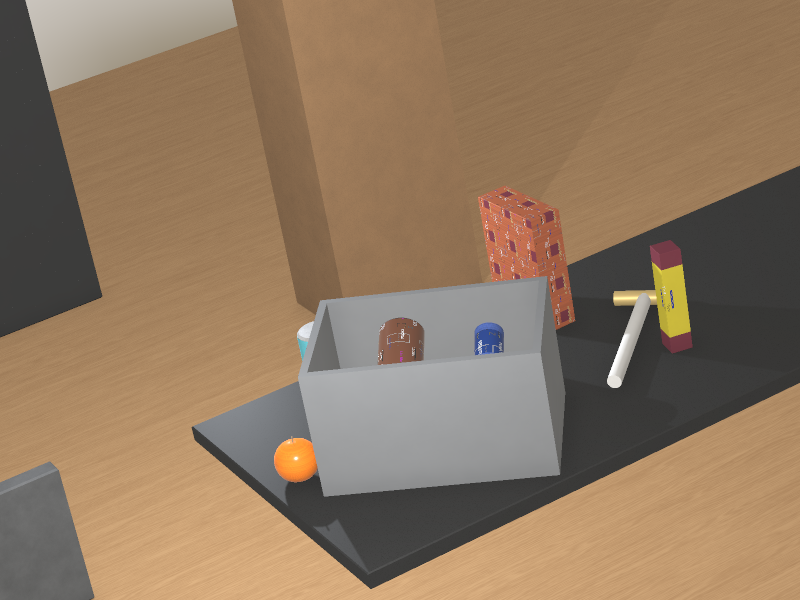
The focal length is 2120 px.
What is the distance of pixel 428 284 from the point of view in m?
5.662

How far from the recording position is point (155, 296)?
6040 millimetres

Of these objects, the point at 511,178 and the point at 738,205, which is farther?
the point at 511,178

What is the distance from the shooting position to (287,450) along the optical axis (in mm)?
3412

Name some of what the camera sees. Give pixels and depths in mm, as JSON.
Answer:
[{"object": "hammer", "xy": [631, 330], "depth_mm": 3658}]

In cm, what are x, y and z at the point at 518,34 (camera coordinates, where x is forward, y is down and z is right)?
(746.9, -93.4, 41.7)

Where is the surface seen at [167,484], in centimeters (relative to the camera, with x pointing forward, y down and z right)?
(508.0, 44.2, -55.6)

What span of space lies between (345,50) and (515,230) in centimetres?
170.6

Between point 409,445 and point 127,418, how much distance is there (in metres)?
2.201

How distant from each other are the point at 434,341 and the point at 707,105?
3.277 m

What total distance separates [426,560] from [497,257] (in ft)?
2.511

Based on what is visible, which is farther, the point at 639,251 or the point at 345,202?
the point at 345,202

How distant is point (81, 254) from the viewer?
6.016 m

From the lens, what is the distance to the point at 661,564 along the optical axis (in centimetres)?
443.4

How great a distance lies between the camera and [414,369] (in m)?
3.266

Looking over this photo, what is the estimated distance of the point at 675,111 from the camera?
660.2 centimetres

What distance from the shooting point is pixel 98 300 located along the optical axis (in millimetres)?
6081
